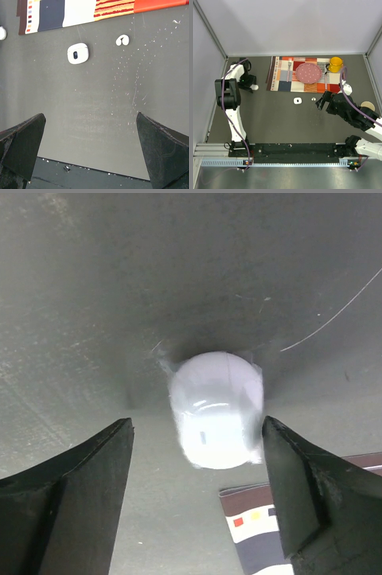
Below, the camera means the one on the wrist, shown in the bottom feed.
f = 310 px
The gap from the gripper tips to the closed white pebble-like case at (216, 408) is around 30 millimeters.
